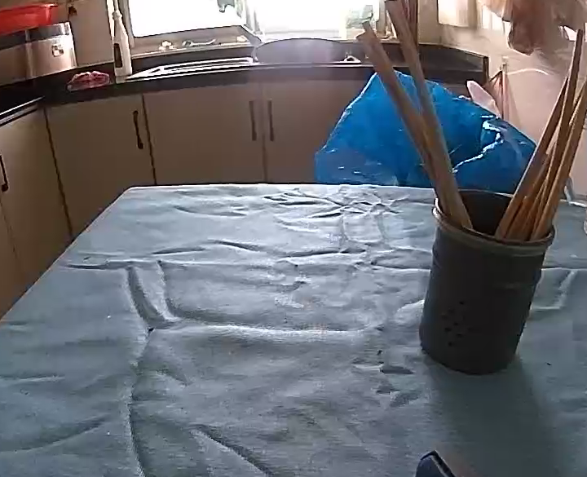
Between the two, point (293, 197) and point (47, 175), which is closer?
point (293, 197)

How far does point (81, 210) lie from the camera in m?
1.680

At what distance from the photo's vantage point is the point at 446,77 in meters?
1.449

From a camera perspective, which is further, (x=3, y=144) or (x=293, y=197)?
(x=3, y=144)

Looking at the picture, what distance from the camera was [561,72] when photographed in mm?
957

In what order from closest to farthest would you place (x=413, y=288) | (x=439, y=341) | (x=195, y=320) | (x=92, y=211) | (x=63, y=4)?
(x=439, y=341) → (x=195, y=320) → (x=413, y=288) → (x=92, y=211) → (x=63, y=4)

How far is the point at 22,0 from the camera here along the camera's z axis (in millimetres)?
1819

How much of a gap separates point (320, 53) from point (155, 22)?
2.955 feet

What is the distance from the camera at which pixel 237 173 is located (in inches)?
63.34

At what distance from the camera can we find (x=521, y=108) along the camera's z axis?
1204 mm

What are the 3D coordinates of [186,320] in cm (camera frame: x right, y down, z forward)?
(-8.1, 6.2, 37.2)

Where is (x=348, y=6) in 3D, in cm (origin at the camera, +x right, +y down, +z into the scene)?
(26.4, -98.8, 196.8)

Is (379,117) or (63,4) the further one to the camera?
(63,4)

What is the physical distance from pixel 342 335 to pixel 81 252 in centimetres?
28.9

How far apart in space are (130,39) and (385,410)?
2157 millimetres

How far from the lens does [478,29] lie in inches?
57.46

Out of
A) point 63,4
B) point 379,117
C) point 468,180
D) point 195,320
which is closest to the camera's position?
point 195,320

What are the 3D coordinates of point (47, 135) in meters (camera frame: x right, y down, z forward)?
(-0.818, -0.374, 1.540)

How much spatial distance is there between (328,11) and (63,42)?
3.547 feet

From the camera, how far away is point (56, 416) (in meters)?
0.270

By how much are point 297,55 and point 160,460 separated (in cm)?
149.0

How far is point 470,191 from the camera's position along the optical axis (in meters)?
0.340

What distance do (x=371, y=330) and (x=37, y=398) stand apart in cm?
24.0
